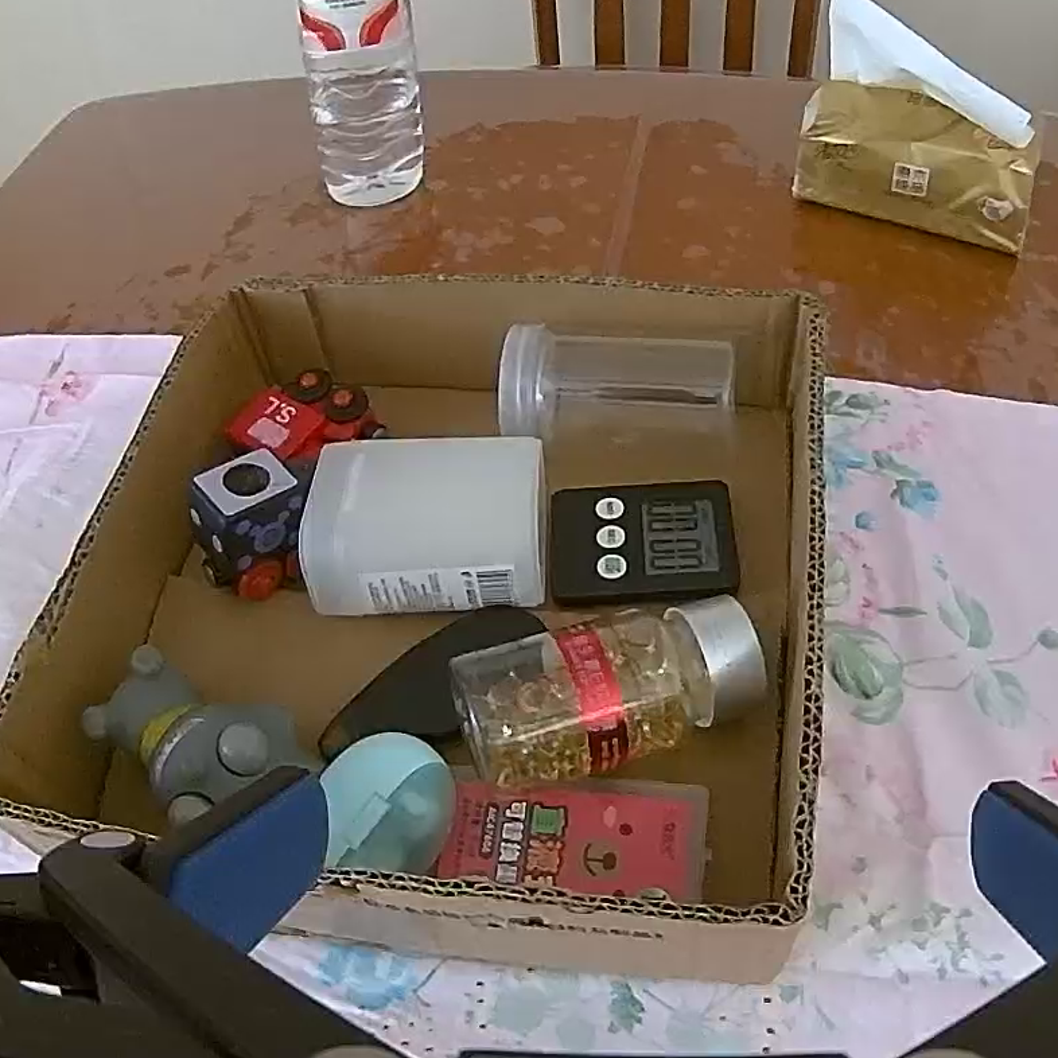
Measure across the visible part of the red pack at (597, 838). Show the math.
True size ≈ 8.0 cm
Opposite edges: (450, 829), (704, 846)
Apparent size = √((704 − 450)² + (846 − 829)²) = 255 px
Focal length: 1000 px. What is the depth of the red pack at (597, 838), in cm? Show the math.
Distance from the camera = focal length × true size / apparent size = 1000 × 8.0 / 255 = 31.4 cm
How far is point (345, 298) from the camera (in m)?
0.40
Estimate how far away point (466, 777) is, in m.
0.32
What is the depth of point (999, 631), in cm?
37.4
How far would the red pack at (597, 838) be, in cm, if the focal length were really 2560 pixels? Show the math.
Distance from the camera = focal length × true size / apparent size = 2560 × 8.0 / 255 = 80.3 cm
